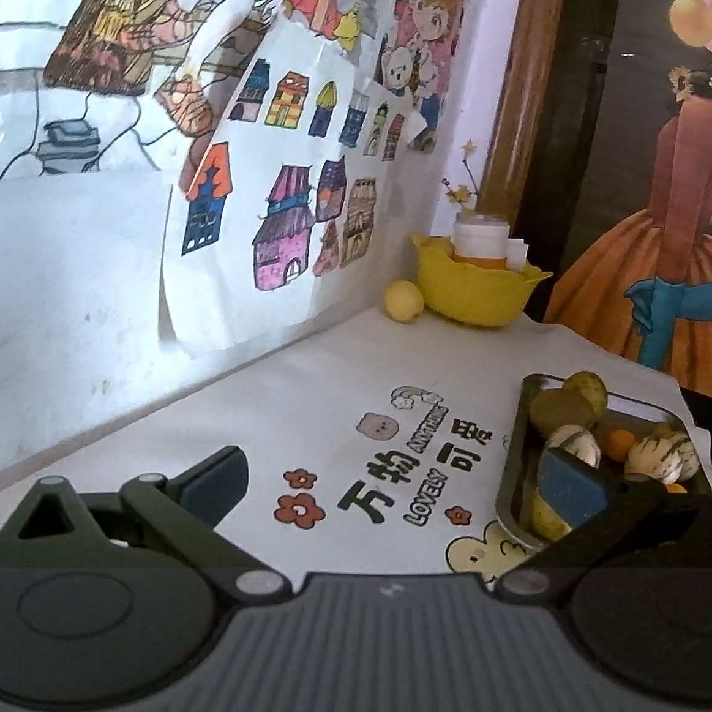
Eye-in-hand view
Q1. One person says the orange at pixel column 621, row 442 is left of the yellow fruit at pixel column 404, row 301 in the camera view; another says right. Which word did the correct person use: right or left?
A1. Right.

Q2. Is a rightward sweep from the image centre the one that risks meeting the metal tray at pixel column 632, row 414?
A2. Yes.

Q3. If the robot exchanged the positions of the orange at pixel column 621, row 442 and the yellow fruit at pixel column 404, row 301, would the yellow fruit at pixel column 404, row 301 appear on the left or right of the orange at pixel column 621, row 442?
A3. Right.

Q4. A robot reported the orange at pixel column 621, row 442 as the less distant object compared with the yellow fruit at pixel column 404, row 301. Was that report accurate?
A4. Yes.

